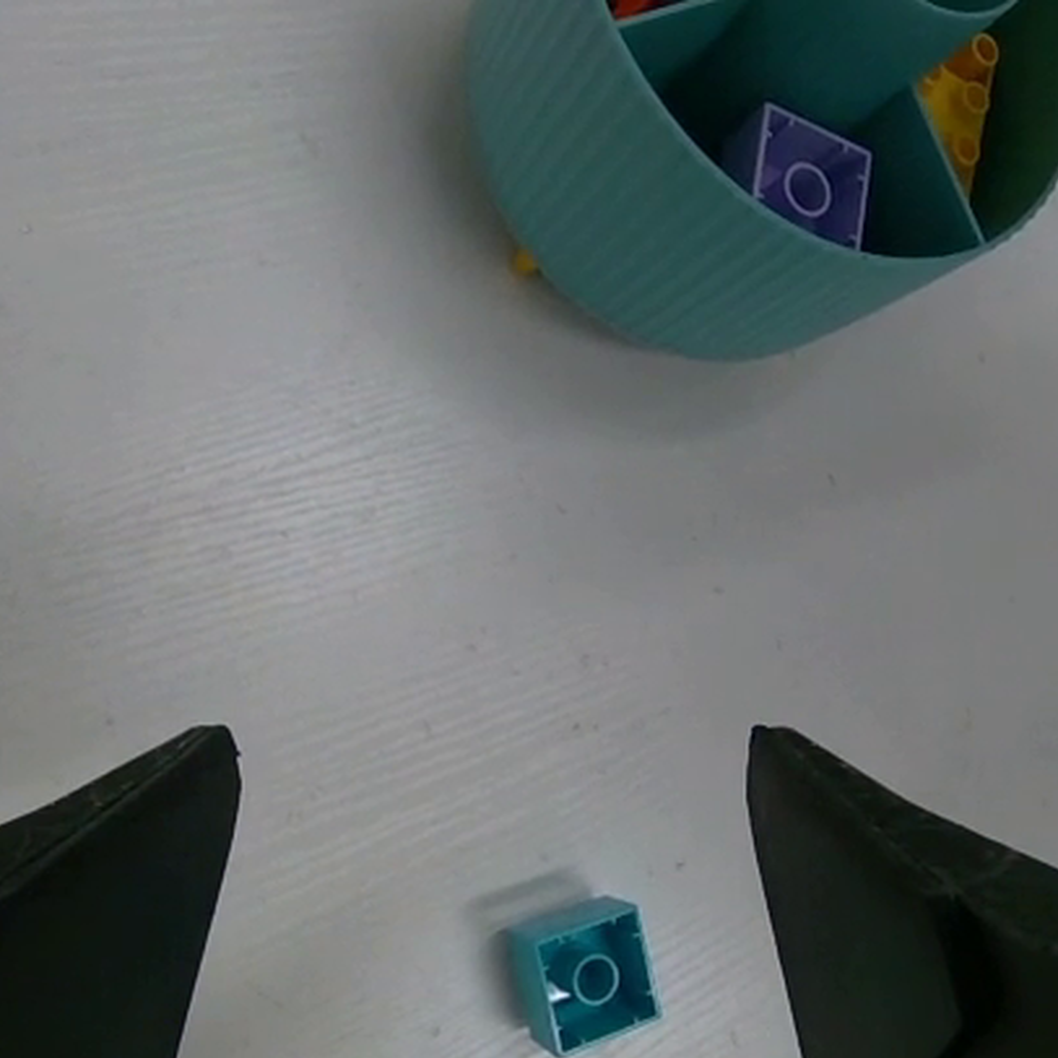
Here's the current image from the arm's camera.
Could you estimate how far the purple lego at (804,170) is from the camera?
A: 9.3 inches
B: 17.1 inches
A

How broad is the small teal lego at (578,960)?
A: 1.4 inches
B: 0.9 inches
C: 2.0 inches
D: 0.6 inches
A

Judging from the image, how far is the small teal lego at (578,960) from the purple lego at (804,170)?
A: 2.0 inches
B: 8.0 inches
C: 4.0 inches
B

